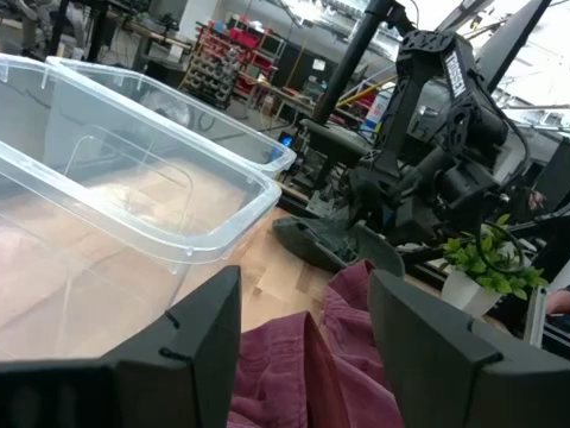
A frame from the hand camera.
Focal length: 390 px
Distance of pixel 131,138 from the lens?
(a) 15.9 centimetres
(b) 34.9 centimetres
b
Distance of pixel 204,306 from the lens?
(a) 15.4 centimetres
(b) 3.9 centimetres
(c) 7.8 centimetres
c
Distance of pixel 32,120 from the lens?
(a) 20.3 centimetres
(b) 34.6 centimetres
b
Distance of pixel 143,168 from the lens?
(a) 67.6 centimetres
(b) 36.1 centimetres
b
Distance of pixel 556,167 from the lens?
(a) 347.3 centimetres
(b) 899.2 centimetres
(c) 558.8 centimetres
a
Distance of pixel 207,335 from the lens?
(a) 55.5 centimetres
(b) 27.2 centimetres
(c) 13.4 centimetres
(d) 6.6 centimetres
d
